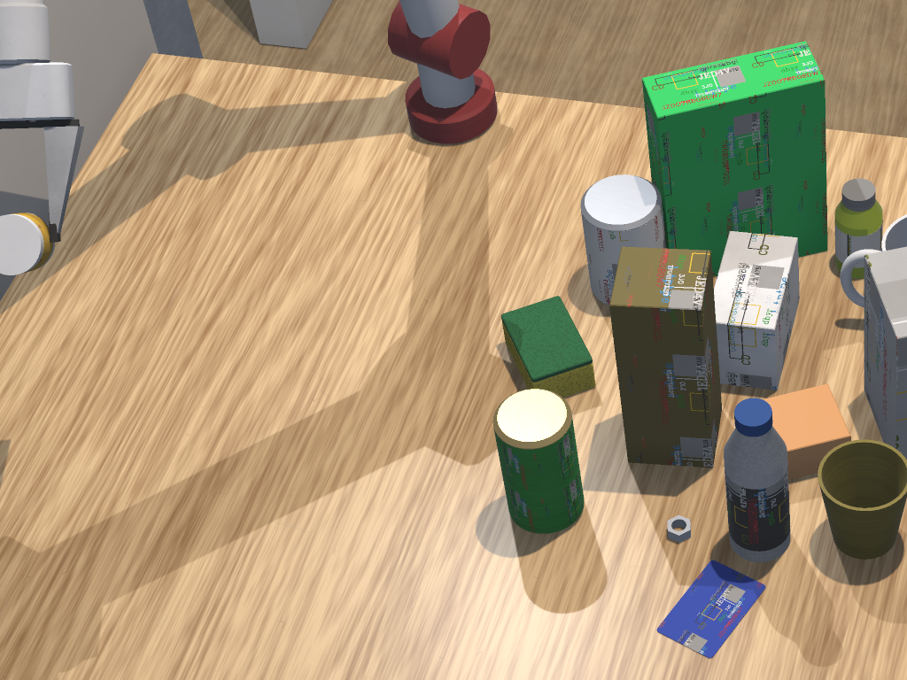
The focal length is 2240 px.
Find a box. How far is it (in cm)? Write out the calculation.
Pixel: (740, 150)
Edge pixels: (652, 182), (826, 144)
Size in the image = √((826 − 652)² + (182 − 144)²) = 178 px
True size ≈ 16.0 cm
Depth = focal length × true size / size in the image = 2240 × 16.0 / 178 = 201.3 cm
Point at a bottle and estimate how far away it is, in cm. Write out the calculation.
Pixel: (857, 223)
Edge pixels: (835, 225), (882, 225)
Size in the image = 882 − 835 = 47 px
True size ≈ 4.2 cm
Depth = focal length × true size / size in the image = 2240 × 4.2 / 47 = 200.2 cm
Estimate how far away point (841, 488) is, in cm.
187.7
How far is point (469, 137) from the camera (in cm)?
228.5
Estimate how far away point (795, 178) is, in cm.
204.1
